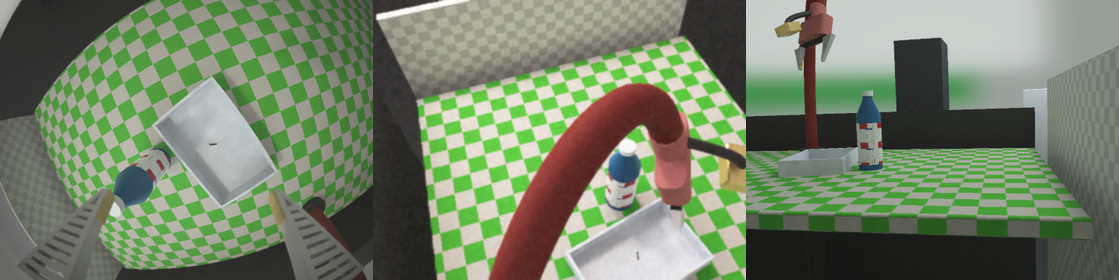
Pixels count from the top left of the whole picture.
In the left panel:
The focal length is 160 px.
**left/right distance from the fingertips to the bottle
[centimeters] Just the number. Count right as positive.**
-8.1

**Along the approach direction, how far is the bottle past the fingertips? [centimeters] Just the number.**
11.6

